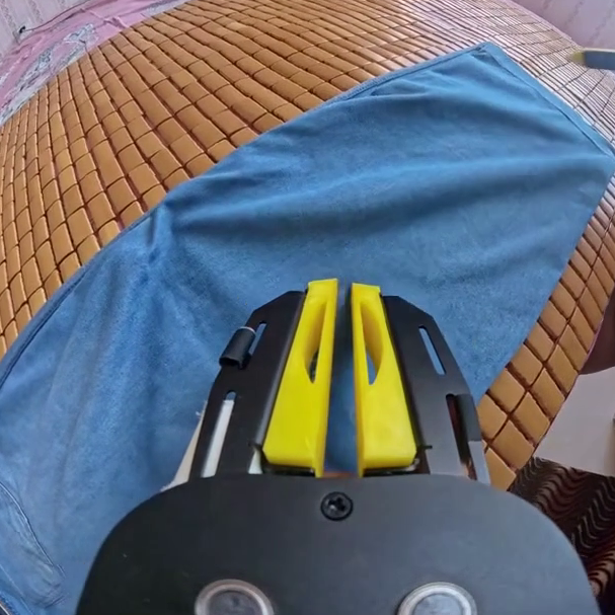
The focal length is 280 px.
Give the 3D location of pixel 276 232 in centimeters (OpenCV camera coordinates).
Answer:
(-2.5, -5.7, 21.6)

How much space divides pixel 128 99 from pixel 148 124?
9.1 centimetres

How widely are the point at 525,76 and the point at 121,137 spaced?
25.05 inches

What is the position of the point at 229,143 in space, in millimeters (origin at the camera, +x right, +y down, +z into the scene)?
(-87, -169, 265)

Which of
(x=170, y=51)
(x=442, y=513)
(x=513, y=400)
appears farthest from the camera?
(x=170, y=51)

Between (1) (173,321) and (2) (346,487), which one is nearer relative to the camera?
(2) (346,487)

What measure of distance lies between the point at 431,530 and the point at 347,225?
0.20m

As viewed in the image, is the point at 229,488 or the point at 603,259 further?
the point at 603,259

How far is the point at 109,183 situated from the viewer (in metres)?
0.26

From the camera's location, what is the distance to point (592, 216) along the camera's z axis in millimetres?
227

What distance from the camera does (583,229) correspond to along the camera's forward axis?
215 mm

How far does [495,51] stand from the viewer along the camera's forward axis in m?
0.31

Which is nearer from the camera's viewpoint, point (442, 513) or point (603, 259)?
point (442, 513)

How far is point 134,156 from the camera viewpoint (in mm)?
271

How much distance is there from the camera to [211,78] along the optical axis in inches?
11.79

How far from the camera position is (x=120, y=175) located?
0.26 m

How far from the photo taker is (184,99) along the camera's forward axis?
29.1 cm

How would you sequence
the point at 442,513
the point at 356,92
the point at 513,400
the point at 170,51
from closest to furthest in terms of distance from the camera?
1. the point at 442,513
2. the point at 513,400
3. the point at 356,92
4. the point at 170,51

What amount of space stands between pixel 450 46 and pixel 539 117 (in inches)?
8.19

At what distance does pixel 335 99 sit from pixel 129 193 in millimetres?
242

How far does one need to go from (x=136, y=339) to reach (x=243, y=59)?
1.280ft

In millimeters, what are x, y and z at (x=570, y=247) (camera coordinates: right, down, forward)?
(275, -58, 212)

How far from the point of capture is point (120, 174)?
26.5 centimetres
